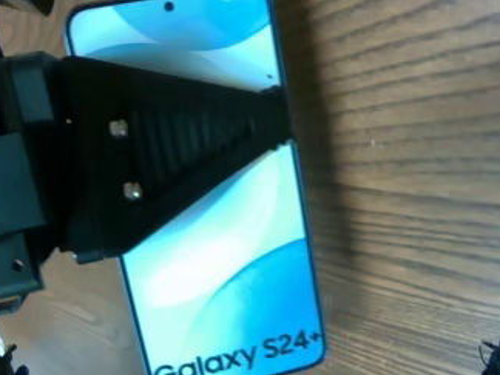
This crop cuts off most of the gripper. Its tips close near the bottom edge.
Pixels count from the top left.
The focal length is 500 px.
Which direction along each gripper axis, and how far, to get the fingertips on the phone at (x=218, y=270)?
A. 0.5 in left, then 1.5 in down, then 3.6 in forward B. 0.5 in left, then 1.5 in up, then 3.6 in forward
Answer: A
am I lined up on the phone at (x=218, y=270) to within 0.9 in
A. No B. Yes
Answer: A
